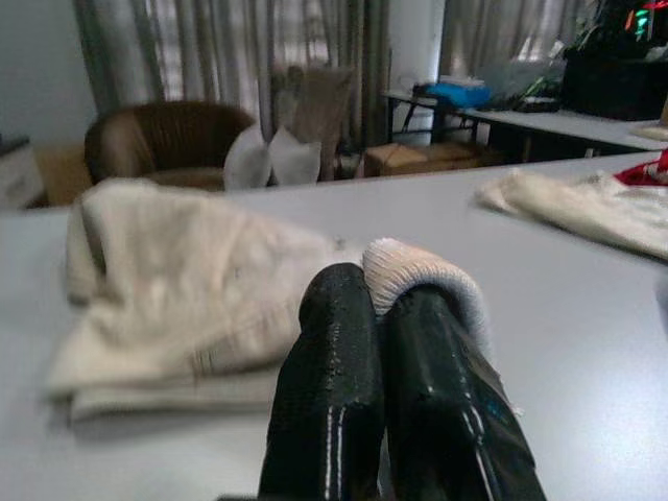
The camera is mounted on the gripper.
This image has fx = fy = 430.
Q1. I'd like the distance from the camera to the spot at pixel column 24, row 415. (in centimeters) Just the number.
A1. 30.0

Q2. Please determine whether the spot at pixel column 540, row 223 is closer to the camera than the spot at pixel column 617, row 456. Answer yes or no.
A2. No.

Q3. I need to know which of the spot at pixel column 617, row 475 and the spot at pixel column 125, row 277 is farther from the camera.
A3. spot at pixel column 125, row 277

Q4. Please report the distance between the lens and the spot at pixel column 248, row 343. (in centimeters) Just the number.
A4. 29.4

